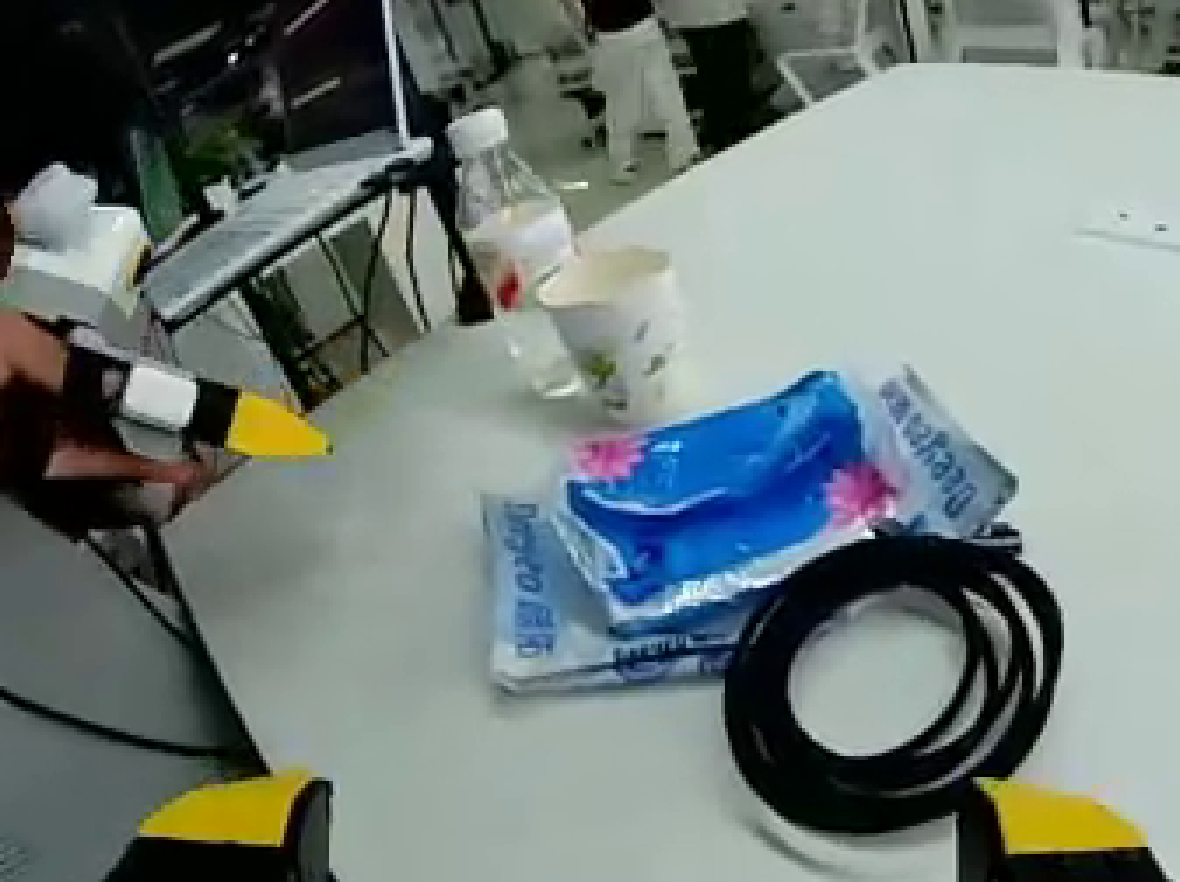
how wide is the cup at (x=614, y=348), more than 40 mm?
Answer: yes
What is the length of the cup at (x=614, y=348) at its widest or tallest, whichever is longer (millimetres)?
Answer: 96 mm
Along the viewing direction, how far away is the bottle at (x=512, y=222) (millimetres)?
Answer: 389 mm
